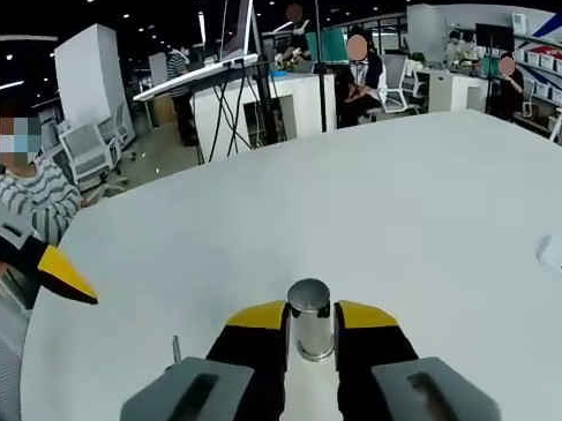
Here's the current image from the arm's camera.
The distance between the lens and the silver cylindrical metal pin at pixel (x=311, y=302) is 10.9 centimetres.
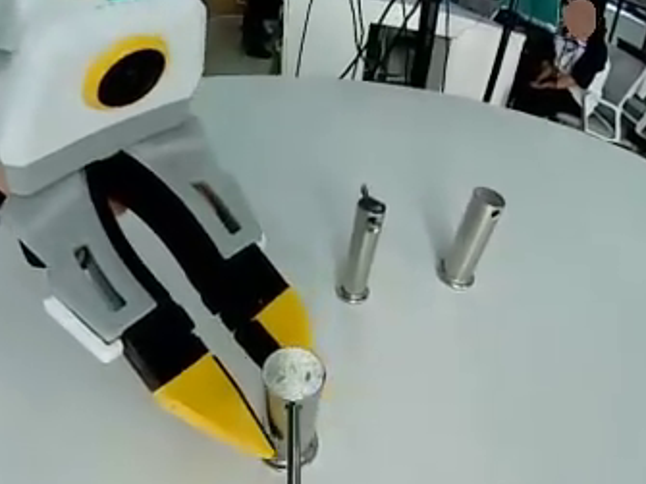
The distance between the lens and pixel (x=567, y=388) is 20.3 centimetres.
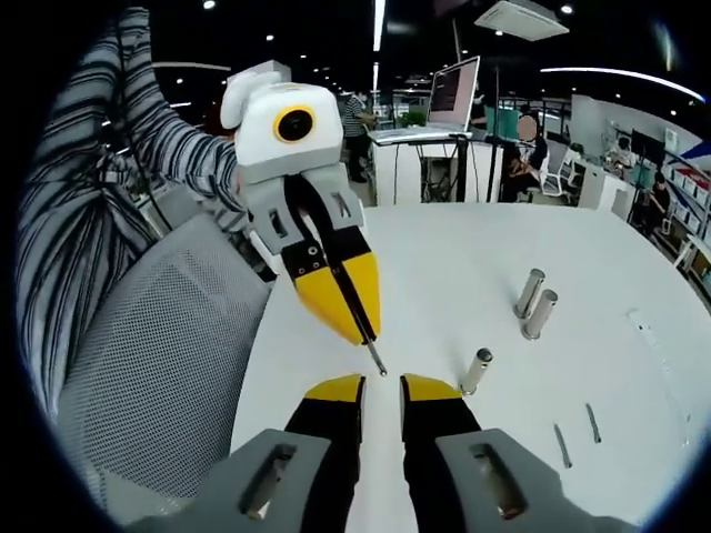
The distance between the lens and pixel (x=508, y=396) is 17.6 centimetres.
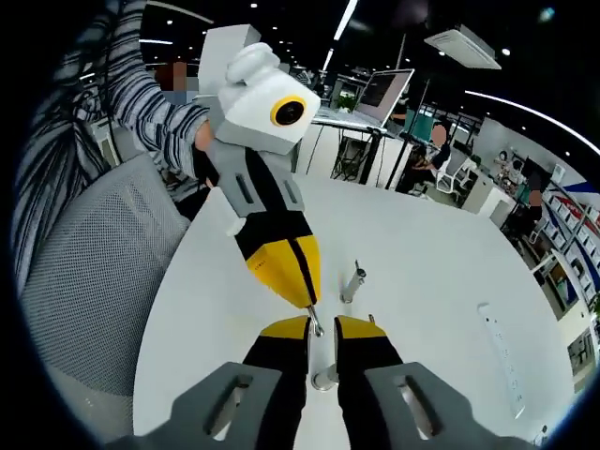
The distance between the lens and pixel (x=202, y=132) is 13.4 centimetres.
